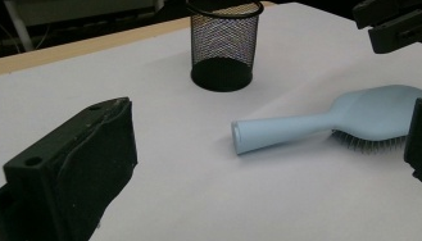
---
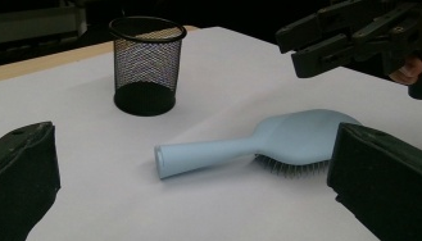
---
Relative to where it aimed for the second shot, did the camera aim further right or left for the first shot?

Left.

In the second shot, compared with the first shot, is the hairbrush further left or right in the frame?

Left.

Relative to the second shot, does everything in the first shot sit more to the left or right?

Right.

